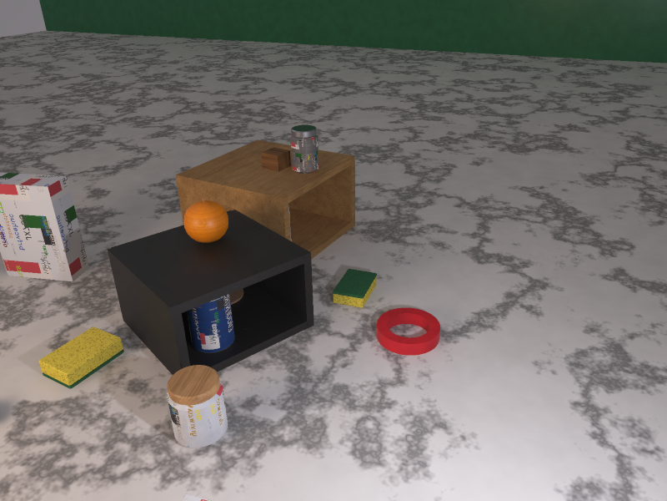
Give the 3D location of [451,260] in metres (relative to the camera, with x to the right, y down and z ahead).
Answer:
(0.265, 0.023, 1.290)

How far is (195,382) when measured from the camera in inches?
31.47

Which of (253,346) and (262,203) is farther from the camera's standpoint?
(262,203)

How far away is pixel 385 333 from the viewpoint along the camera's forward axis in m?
1.01

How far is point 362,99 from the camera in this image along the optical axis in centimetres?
270.0

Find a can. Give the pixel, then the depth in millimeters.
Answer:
[212, 326], 954 millimeters

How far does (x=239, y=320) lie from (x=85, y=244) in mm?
563

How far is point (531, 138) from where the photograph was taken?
210.4 cm

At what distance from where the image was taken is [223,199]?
1.24m

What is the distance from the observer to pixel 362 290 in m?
1.13

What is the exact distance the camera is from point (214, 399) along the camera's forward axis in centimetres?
79.4

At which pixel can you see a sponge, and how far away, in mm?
(81, 357), 954 mm

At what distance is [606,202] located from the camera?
156.5 centimetres

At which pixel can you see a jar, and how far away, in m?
(304, 149), 1.245 m

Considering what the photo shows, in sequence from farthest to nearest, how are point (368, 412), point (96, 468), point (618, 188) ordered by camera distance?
point (618, 188), point (368, 412), point (96, 468)

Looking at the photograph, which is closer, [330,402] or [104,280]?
[330,402]

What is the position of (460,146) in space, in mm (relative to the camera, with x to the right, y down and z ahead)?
(450, -367, 2033)

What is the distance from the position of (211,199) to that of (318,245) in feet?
0.87

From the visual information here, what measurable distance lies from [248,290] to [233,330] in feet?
0.55

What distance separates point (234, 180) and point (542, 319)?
2.262 feet
